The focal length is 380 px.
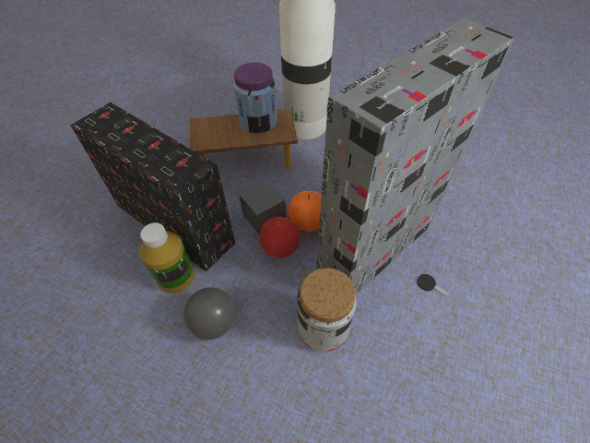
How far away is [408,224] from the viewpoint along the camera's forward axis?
51.7 centimetres

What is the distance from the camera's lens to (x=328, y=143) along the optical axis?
0.350m

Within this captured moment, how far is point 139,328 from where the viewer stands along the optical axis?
0.520m

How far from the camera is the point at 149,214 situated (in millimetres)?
560

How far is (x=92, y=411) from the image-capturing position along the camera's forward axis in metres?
0.457

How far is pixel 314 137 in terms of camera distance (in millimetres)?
754

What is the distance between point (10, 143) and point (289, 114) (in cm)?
55.9

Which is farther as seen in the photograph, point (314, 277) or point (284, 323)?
point (284, 323)

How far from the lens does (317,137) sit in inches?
29.76

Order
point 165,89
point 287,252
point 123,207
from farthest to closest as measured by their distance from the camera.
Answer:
point 165,89, point 123,207, point 287,252

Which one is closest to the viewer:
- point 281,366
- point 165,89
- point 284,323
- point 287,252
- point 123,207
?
point 281,366

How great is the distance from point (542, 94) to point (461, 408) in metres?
0.719

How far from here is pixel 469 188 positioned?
0.670 m

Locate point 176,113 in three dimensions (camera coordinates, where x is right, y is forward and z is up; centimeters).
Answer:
(-25.2, 80.7, 22.8)

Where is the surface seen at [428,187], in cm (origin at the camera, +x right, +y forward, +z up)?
(16.6, 47.5, 4.2)

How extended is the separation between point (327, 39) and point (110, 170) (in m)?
0.390

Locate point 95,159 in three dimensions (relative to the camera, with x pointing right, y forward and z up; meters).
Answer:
(-0.288, 0.548, 0.090)

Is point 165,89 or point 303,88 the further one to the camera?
point 165,89

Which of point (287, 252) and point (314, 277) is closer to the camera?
point (314, 277)

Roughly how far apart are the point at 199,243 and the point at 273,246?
103 millimetres

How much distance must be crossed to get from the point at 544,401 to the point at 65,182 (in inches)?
31.72

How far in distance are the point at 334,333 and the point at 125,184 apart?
349mm

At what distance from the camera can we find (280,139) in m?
0.648
